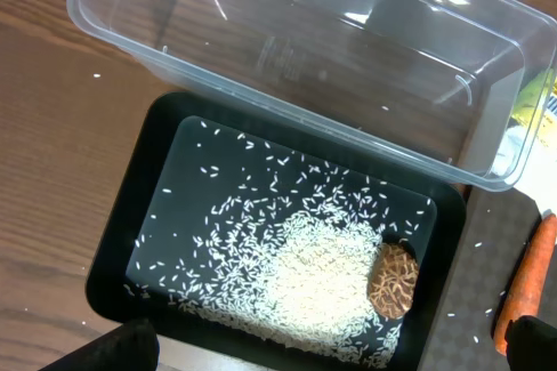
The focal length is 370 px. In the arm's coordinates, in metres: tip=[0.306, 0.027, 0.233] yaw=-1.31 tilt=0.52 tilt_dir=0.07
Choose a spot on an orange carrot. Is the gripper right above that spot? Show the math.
Orange carrot: pixel (527, 284)
Where the gripper would land: (305, 256)
Error right in the image ≈ 0.199 m
Error up in the image ≈ -0.024 m
Image right, in the arm's axes = (cos(yaw), sin(yaw)) = (cos(-1.31), sin(-1.31)) = (0.258, -0.966)
Image up, in the arm's axes = (-sin(yaw), cos(yaw)) = (0.966, 0.258)
Move = error right · image right + error up · image up = 0.199 · (0.258, -0.966) + (-0.024) · (0.966, 0.258) = (0.028, -0.198) m
New position = tip + move = (0.306, 0.027) + (0.028, -0.198) = (0.334, -0.171) m
Length of the move = √(0.028² + (-0.198)²) = 0.200 m
Lined up (within 0.02 m)? 0.200 ≥ 0.02, so no
